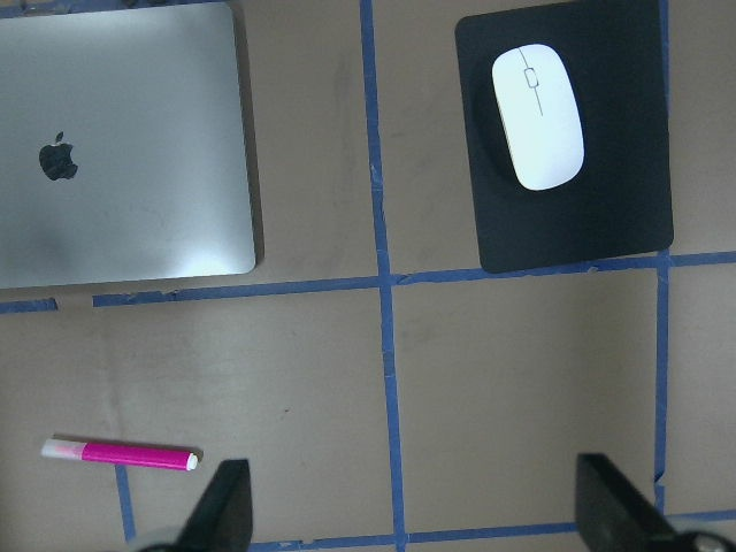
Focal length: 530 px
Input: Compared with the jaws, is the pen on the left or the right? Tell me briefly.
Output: Hmm, left.
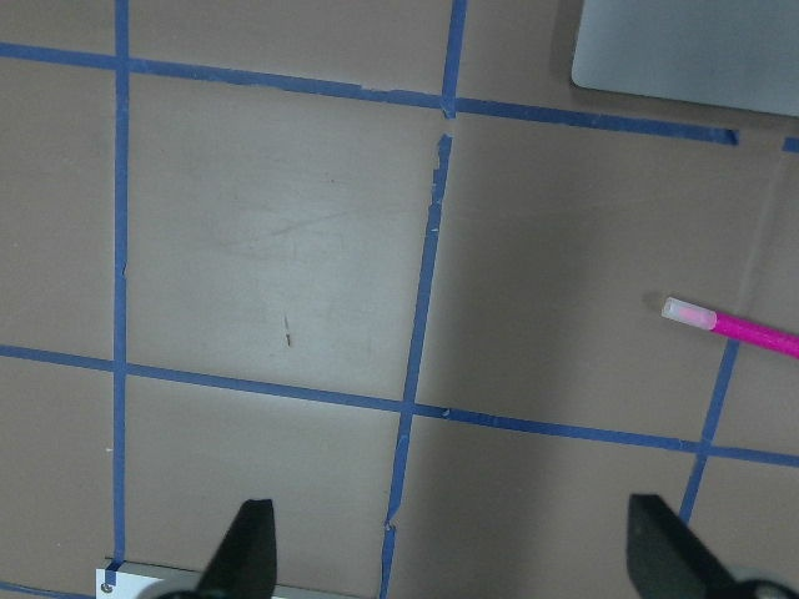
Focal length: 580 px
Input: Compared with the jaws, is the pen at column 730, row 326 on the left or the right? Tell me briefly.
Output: Hmm, right.
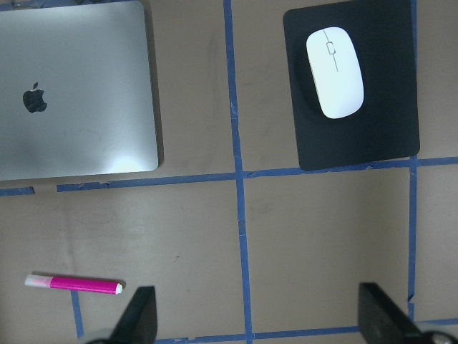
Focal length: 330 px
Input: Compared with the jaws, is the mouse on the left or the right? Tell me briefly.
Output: Hmm, right.
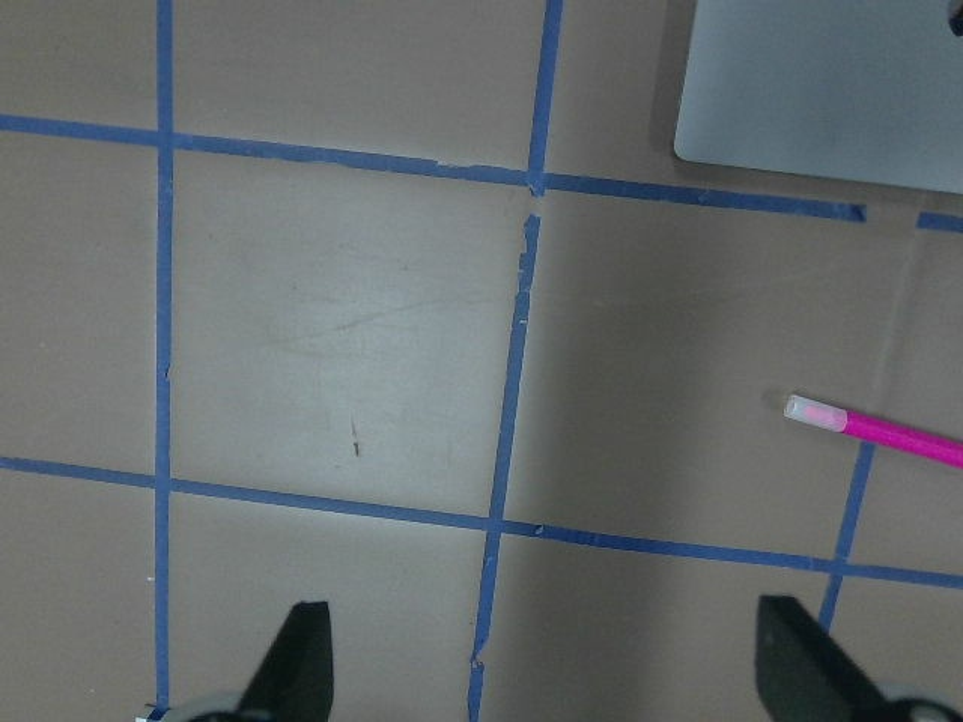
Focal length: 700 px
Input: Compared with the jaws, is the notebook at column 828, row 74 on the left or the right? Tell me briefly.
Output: Hmm, right.
